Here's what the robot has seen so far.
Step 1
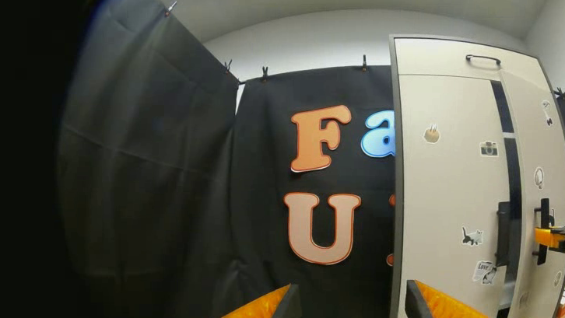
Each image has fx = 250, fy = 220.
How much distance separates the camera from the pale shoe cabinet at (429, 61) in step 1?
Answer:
51.3 centimeters
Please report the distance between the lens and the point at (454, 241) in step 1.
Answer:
37.6 centimeters
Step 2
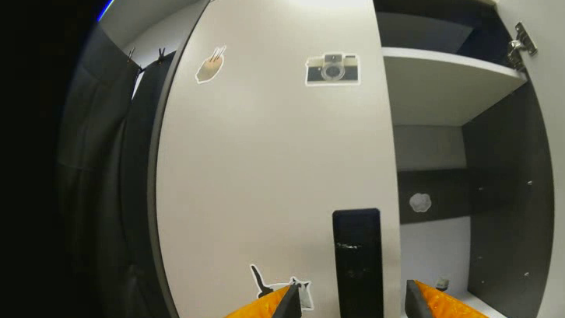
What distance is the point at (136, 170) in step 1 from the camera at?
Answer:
85.3 centimeters
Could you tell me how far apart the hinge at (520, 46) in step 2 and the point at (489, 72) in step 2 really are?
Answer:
8.1 centimeters
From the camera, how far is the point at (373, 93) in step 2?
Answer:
19.4 centimeters
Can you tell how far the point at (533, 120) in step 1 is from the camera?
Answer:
36.4 centimeters
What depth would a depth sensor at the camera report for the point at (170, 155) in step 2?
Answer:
24.9 centimeters
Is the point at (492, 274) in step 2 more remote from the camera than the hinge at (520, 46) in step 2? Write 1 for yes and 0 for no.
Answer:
1
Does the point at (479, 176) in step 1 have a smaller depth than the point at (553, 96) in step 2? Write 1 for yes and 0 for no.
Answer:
0
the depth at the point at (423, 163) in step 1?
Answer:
44.8 centimeters
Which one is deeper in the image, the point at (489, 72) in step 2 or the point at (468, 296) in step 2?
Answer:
The point at (468, 296) in step 2
